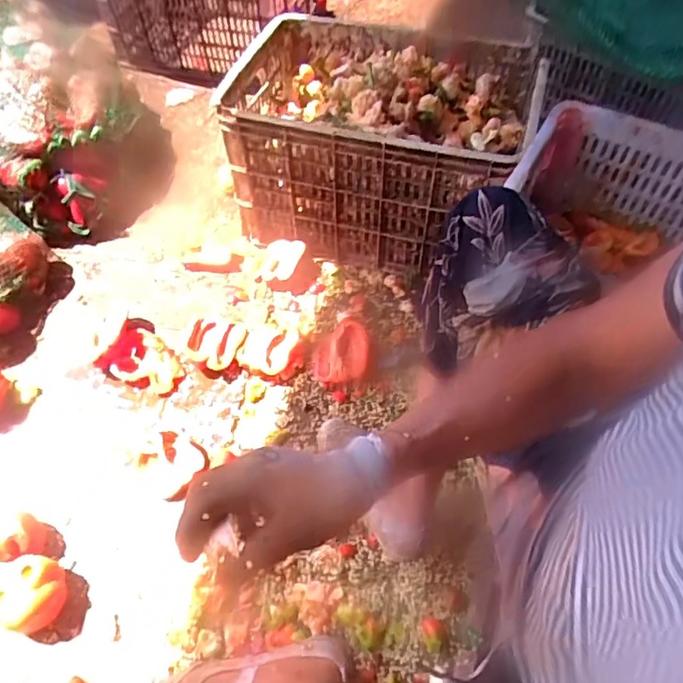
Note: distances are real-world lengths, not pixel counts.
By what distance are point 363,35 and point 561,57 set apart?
15.50 inches

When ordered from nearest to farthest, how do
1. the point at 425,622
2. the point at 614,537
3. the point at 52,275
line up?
the point at 614,537
the point at 425,622
the point at 52,275

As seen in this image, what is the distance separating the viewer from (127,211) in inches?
45.75

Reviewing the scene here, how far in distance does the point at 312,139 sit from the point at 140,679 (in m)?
0.80

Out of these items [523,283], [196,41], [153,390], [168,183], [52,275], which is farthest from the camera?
[196,41]

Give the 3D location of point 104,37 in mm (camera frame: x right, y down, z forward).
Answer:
(-603, -775, 1393)

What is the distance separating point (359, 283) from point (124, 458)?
517 mm

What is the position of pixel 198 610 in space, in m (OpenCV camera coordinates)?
(-0.187, 0.352, 0.701)

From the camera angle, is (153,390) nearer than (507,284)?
No

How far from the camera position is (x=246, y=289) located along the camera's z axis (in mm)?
1047

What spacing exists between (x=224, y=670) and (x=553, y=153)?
3.005ft

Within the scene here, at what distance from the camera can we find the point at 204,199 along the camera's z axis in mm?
1210

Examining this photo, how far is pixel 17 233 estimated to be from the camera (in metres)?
1.00

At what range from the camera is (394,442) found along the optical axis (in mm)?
403

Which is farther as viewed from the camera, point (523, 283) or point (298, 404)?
point (298, 404)

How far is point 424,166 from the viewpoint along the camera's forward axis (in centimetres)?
85.3

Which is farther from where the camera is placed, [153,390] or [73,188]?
[73,188]

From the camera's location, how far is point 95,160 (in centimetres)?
110.3

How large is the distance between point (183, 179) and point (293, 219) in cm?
35.8

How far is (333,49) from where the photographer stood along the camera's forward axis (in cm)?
115.3

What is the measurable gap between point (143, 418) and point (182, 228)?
1.533ft

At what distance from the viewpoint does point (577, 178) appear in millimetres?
944

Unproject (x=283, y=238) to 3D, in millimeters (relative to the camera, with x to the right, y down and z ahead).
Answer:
(-113, -200, 1061)
